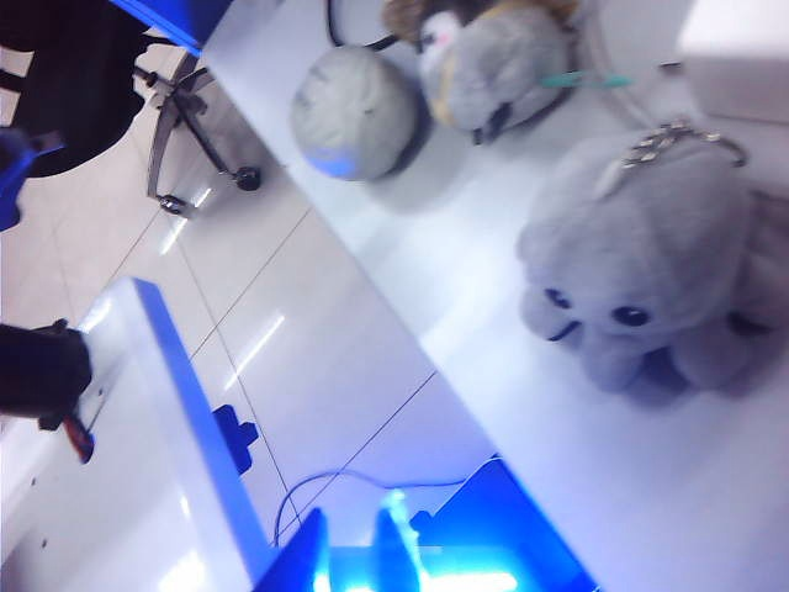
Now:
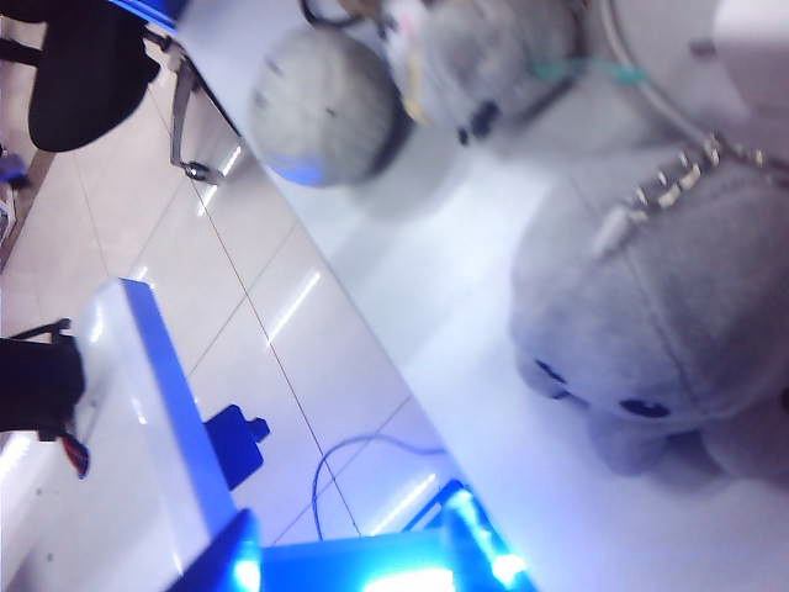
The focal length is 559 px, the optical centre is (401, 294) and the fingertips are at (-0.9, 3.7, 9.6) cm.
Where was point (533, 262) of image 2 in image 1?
[547, 210]
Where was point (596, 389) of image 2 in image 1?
[594, 301]
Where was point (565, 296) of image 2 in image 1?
[574, 229]
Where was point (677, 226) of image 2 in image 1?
[655, 175]
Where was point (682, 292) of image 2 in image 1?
[659, 218]
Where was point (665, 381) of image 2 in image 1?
[647, 286]
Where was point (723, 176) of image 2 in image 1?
[685, 144]
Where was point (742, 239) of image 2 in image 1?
[700, 184]
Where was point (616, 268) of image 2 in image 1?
[613, 204]
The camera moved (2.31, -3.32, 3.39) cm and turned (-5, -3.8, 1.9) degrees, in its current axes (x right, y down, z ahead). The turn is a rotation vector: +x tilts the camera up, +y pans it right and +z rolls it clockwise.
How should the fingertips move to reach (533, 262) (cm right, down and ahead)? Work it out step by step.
Match in image 1: (547, 210)
Lens distortion: small
Corrected for the turn = (547, 210) rotated by (5, 3.8, -1.9) degrees = (587, 151)
Disparity in y = 151 - 262 = -111 px
Pixels from centre = 151 - 294 = -143 px
Depth = (focal length × move down - pixels from centre × move ahead) / disparity = (559 × (-3.32) - (-143) × 3.39) / (-111) = (-1855.88 - (-484.77)) / (-111) = -1371.11 / (-111) = 12.4 cm
Right of the camera = (x - centre x) × depth / focal length = (533 - 401) × 12.4 / 559 = 2.9 cm
Down from the camera = (y - centre y) × depth / focal length = (262 - 294) × 12.4 / 559 = -0.7 cm
Offset = (right, down, depth) - fingertips = (2.9, -0.7, 12.4) - (-0.9, 3.7, 9.6) = (3.8, -4.4, 2.8) cm
Between the fingers? no
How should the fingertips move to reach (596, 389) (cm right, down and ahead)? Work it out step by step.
Match in image 1: (594, 301)
Lens distortion: small
Corrected for the turn = (594, 301) rotated by (5, 3.8, -1.9) degrees = (637, 244)
Disparity in y = 244 - 389 = -145 px
Pixels from centre = 244 - 294 = -50 px
Depth = (focal length × move down - pixels from centre × move ahead) / disparity = (559 × (-3.32) - (-50) × 3.39) / (-145) = (-1855.88 - (-169.5)) / (-145) = -1686.38 / (-145) = 11.6 cm
Right of the camera = (x - centre x) × depth / focal length = (596 - 401) × 11.6 / 559 = 4.0 cm
Down from the camera = (y - centre y) × depth / focal length = (389 - 294) × 11.6 / 559 = 2.0 cm
Offset = (right, down, depth) - fingertips = (4.0, 2.0, 11.6) - (-0.9, 3.7, 9.6) = (4.9, -1.7, 2.0) cm
Between the fingers? no
